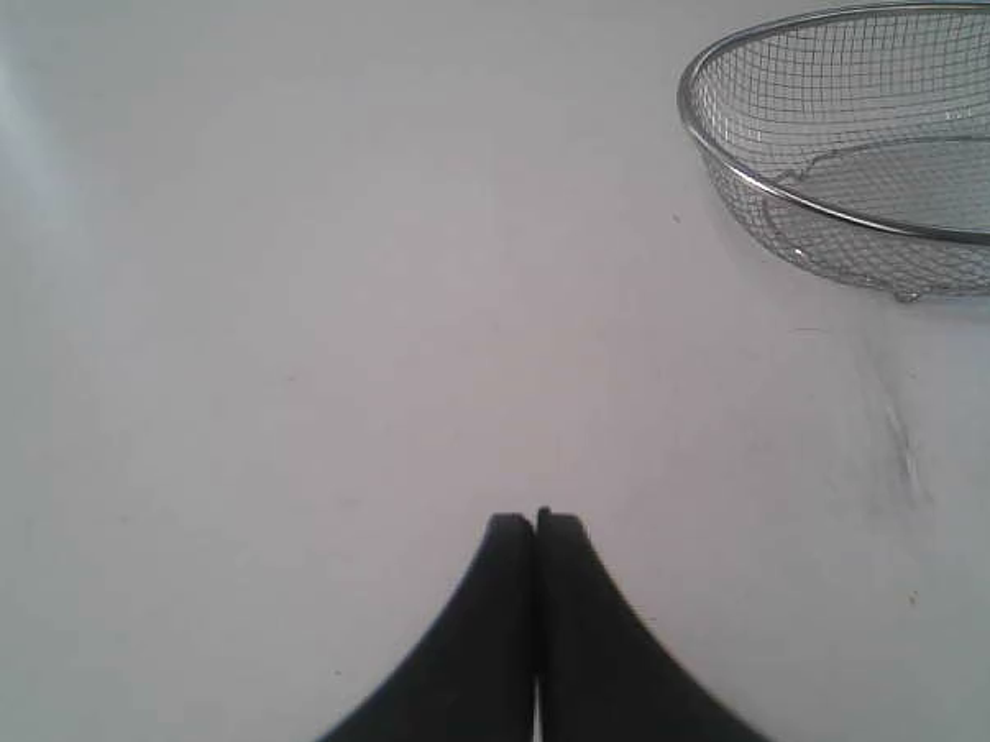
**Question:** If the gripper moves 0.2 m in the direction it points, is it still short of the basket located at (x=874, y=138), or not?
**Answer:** Yes.

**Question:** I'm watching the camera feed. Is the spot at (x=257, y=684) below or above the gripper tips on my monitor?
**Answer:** Below.

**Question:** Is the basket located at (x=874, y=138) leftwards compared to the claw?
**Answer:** No.

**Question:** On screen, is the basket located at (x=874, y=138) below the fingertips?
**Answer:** No.

